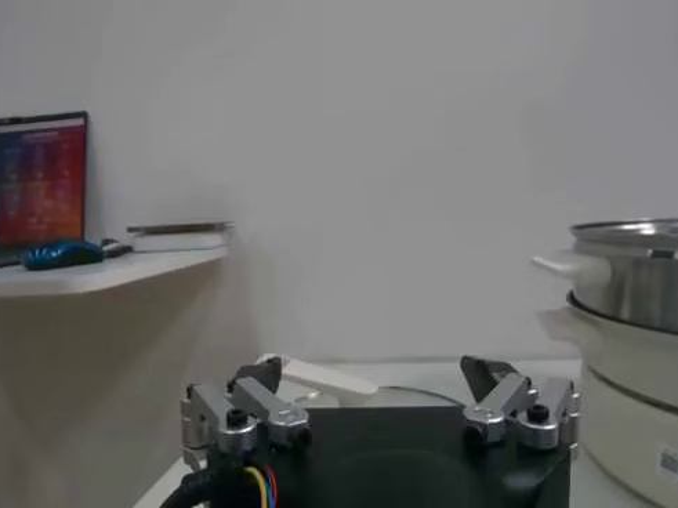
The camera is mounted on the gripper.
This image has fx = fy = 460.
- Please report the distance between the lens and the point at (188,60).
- 73 cm
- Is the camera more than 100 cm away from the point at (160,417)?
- nope
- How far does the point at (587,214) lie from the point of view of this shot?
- 68 cm
